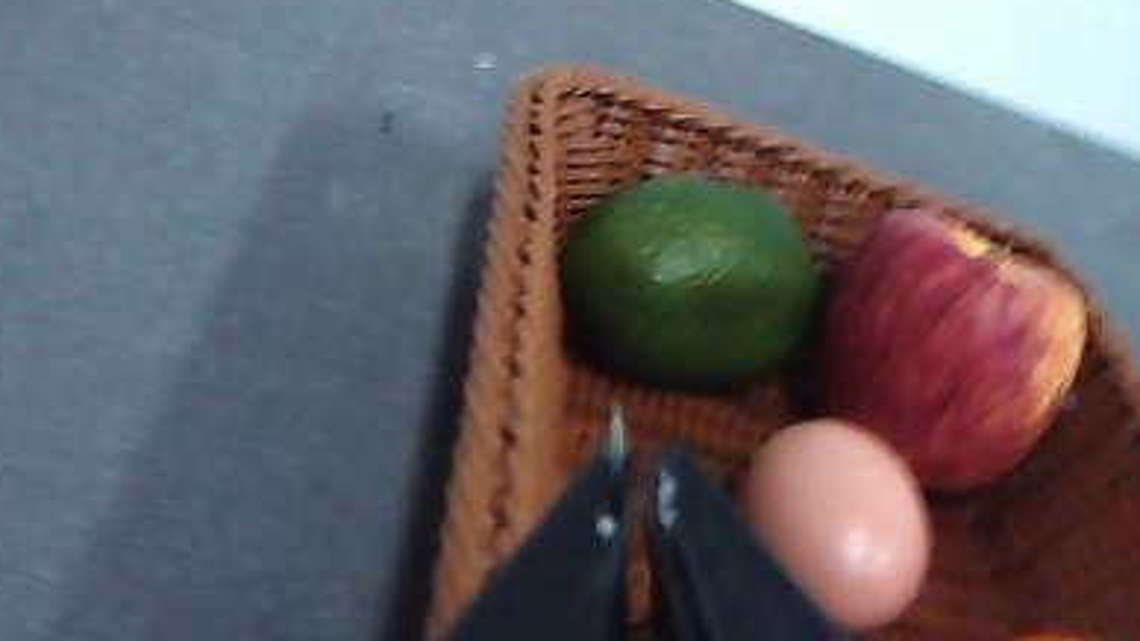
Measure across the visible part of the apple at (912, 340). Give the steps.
True size ≈ 6.9 cm
Edges: (830, 298), (1057, 415)
Size in pixels = sqrt((1057 - 830)^2 + (415 - 298)^2) = 255 px
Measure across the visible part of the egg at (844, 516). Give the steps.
True size ≈ 5.0 cm
Edges: (775, 436), (912, 594)
Size in pixels = sqrt((912 - 775)^2 + (594 - 436)^2) = 209 px
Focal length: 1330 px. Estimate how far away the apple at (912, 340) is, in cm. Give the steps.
Depth = focal length * true size / size in pixels = 1330 * 6.9 / 255 = 36.0 cm
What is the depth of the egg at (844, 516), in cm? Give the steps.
Depth = focal length * true size / size in pixels = 1330 * 5.0 / 209 = 31.8 cm
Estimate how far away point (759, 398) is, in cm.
39.6
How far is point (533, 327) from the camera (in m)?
0.28
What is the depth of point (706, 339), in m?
0.36
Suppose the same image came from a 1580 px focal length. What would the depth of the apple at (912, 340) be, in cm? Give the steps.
Depth = focal length * true size / size in pixels = 1580 * 6.9 / 255 = 42.8 cm
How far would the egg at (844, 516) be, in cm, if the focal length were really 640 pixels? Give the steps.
Depth = focal length * true size / size in pixels = 640 * 5.0 / 209 = 15.3 cm
